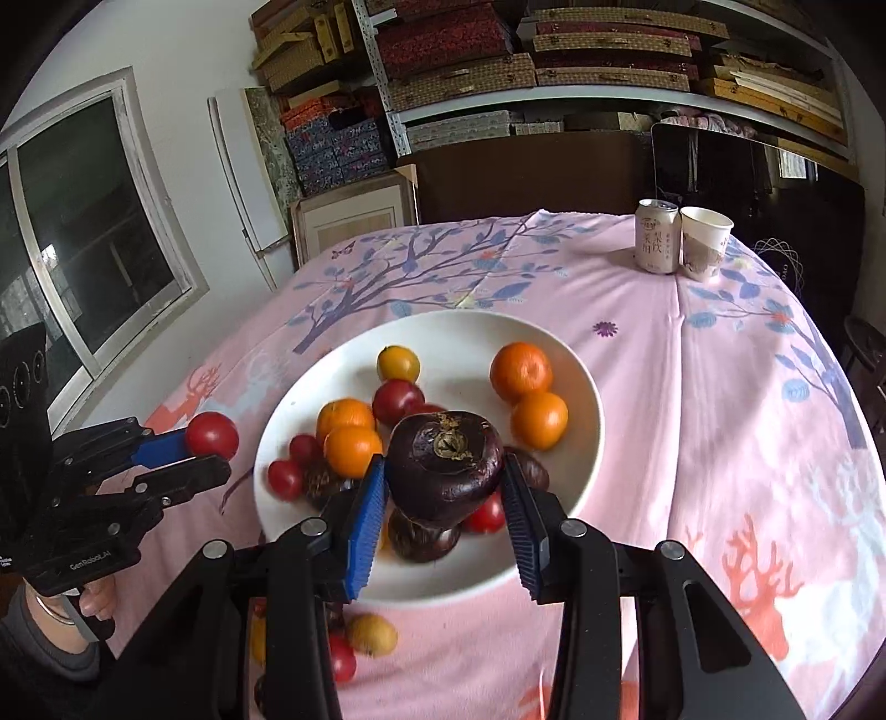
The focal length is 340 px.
Which of these is tinier in real life, the dark fruit seen at (x=444, y=458) or the small yellow-brown fruit seen at (x=370, y=633)?
The small yellow-brown fruit.

compared to the small yellow-brown fruit seen at (x=370, y=633), is the paper cup farther from or closer to the camera?
Farther.

Can you tell me if the red tomato seen at (x=210, y=433) is right or left of the small yellow-brown fruit seen at (x=370, y=633) in this shot?
Left.

Going by the photo, to move the red tomato seen at (x=210, y=433) to where the paper cup is, would you go right or left?
Right.

left or right: which way does the red tomato seen at (x=210, y=433) go to reach the dark fruit seen at (x=444, y=458)?
Right.

